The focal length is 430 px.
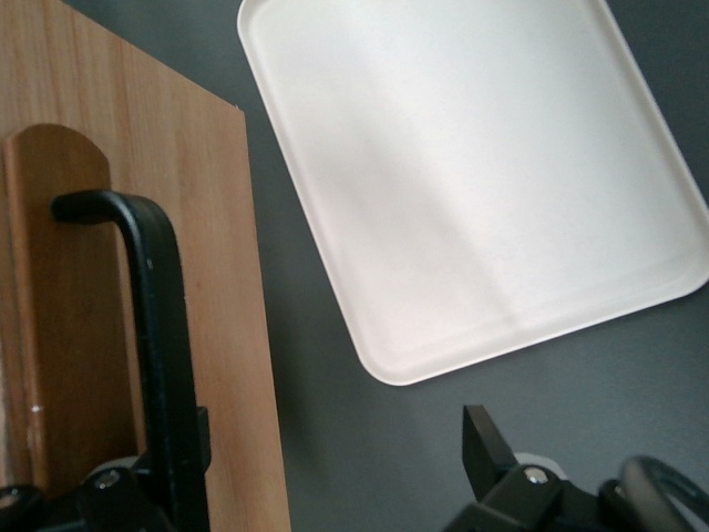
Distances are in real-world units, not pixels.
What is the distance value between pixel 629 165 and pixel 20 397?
359mm

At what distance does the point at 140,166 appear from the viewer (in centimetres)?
17.5

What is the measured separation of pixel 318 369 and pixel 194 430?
26.9cm

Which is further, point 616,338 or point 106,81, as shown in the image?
point 616,338

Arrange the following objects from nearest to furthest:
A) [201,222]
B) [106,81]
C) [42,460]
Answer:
[42,460]
[106,81]
[201,222]

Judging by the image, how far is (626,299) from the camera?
0.306 meters

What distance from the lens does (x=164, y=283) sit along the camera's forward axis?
11.5 cm

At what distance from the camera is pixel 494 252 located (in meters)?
0.335

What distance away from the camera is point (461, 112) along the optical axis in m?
0.340

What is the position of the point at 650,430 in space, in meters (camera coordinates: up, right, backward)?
(-0.117, 0.208, -0.302)

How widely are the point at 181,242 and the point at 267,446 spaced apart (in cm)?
11.4

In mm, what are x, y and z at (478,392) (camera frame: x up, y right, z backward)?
(-101, 95, -341)

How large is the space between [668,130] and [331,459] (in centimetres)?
37.2

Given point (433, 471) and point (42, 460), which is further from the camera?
point (433, 471)

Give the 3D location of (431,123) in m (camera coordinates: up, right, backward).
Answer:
(0.117, 0.059, -0.348)

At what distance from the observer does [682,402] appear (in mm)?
296

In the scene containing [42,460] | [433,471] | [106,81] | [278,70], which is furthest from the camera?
[278,70]

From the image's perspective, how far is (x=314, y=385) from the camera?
387 millimetres

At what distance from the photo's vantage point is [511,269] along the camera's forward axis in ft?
1.086

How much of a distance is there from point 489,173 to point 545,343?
0.453 ft

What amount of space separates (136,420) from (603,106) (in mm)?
346

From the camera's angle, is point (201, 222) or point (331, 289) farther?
point (331, 289)

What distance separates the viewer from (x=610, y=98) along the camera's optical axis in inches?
12.06
